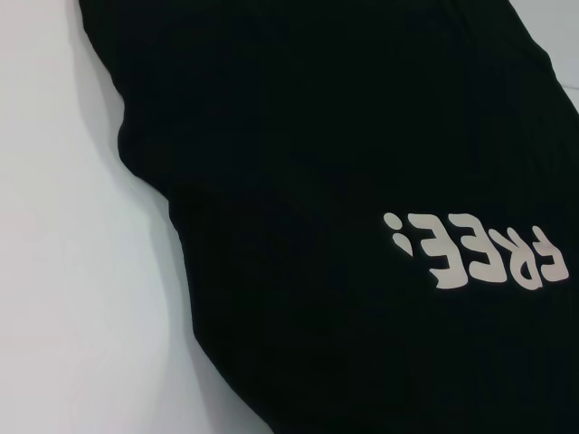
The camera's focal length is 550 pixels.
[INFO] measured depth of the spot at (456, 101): 0.475 m.
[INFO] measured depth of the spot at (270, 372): 0.243 m.
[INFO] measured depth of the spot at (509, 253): 0.393 m.
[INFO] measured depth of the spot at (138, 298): 0.242 m.
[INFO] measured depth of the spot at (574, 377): 0.356 m.
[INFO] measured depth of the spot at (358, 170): 0.359 m.
